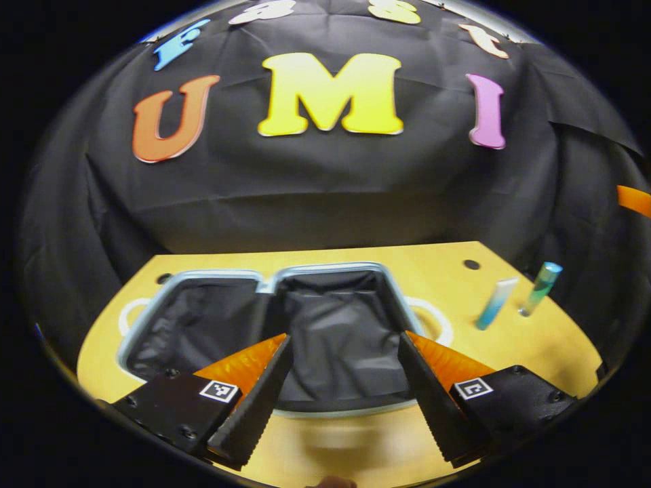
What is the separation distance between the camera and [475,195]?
479 mm

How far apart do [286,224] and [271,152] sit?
7.86 inches

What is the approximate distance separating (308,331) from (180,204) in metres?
0.50

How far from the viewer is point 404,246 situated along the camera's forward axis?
0.56 metres

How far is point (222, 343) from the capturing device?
24.4 cm

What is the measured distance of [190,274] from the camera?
0.35 meters

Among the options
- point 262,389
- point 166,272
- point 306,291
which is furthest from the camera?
point 166,272

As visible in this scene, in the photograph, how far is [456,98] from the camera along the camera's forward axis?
1.164 feet

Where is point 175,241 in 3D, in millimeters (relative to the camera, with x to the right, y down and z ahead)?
(-456, -10, 535)

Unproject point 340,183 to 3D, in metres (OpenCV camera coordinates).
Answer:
(0.033, -0.156, 0.469)

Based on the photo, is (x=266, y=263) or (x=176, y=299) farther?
(x=266, y=263)

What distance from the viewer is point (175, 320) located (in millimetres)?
272

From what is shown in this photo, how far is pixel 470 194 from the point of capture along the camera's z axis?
478 millimetres

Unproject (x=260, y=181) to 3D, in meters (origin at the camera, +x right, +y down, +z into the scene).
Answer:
(-0.154, -0.165, 0.468)

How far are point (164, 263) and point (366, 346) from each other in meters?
0.60

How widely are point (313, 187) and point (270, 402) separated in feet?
1.51

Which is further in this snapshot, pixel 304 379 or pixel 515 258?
pixel 515 258

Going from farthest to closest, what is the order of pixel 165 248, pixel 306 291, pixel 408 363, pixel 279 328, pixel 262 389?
pixel 165 248 > pixel 306 291 > pixel 279 328 > pixel 408 363 > pixel 262 389

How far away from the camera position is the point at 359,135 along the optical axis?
421 mm

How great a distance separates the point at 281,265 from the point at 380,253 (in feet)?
0.83

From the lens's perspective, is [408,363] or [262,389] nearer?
[262,389]

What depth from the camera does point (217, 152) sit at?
43.5cm

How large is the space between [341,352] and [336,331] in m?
0.04
